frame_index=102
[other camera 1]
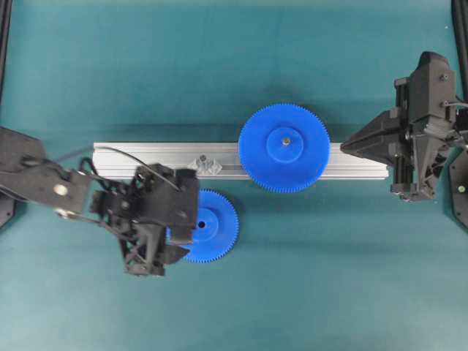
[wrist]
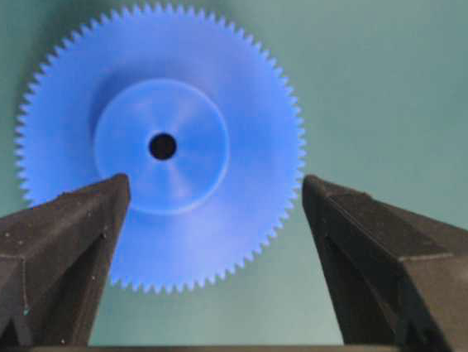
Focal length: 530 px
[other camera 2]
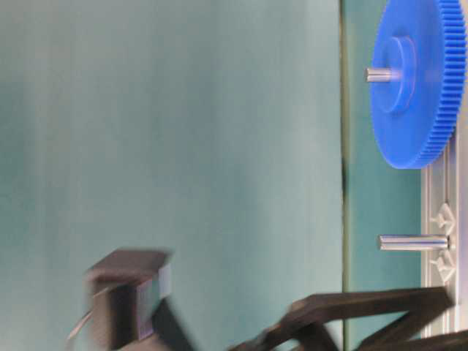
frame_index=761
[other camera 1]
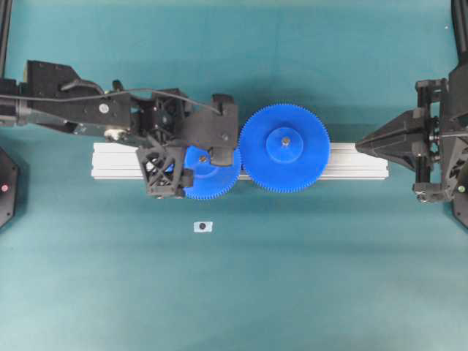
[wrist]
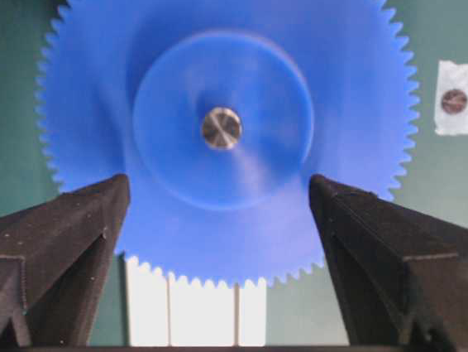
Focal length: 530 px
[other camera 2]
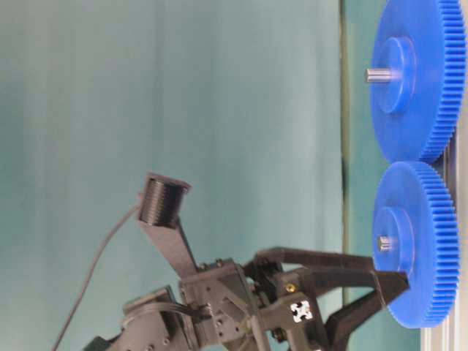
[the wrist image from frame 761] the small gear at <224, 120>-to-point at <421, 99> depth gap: 69 mm
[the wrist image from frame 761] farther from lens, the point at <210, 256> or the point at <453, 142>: the point at <453, 142>
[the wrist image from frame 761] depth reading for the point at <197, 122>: 165 mm
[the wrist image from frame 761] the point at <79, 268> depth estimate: 137 mm
